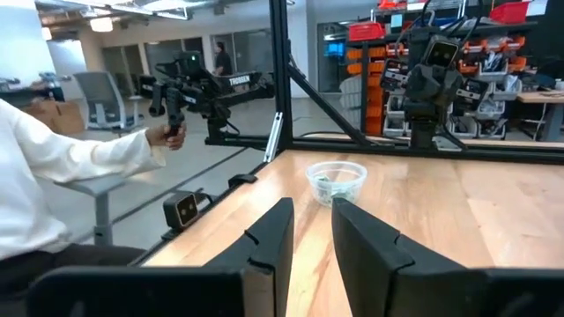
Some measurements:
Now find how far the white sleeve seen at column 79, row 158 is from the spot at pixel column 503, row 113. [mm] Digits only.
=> 2482
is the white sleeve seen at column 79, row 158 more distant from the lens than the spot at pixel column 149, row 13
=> no
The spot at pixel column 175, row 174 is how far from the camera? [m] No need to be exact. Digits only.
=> 3.22
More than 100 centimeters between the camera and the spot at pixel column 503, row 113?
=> yes
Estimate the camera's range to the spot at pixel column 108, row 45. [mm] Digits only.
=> 5132
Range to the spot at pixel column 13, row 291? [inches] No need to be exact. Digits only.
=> 23
